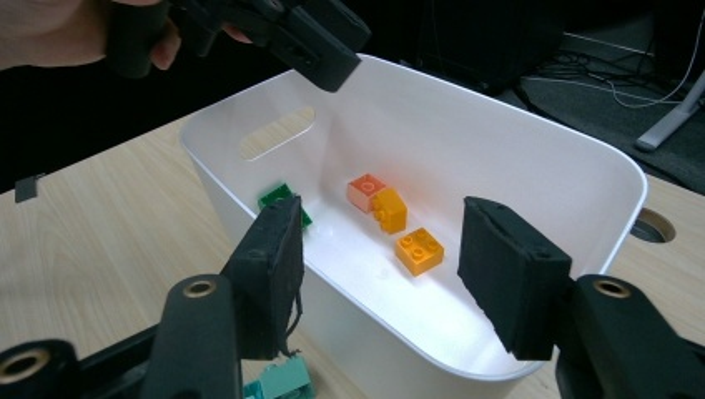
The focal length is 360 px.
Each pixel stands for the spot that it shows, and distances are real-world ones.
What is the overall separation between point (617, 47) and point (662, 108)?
0.555 metres

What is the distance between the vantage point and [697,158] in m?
1.385

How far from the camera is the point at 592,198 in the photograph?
0.232 meters

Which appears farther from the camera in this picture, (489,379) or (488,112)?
(488,112)

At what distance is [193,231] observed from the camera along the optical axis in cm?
37.6

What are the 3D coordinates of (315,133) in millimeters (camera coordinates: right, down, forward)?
(-36, -63, 352)

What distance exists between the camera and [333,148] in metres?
0.375

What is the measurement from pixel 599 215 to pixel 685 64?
2164 millimetres

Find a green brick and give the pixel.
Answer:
(280, 192)

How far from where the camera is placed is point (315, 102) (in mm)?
333

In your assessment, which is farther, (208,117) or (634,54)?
(634,54)

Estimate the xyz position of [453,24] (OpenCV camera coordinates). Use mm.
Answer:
(463, -800, 1648)

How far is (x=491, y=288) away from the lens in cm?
8.5

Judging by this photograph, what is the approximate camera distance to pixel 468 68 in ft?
5.685

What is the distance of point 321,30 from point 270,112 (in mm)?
146

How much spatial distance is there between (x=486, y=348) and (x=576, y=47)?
7.822ft

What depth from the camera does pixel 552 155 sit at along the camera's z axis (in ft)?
0.798

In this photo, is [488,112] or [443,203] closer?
[488,112]
